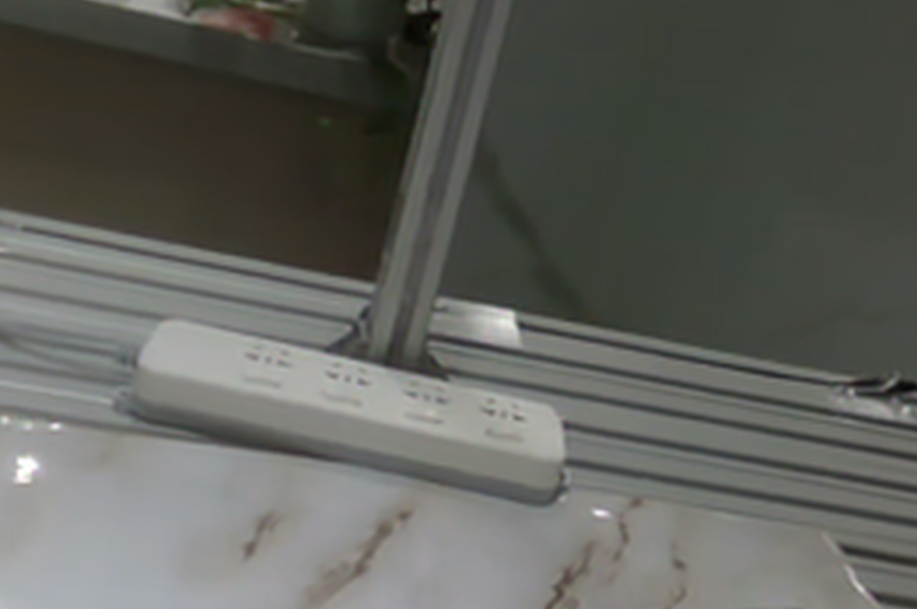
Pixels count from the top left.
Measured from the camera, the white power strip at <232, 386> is 79.3 cm away.
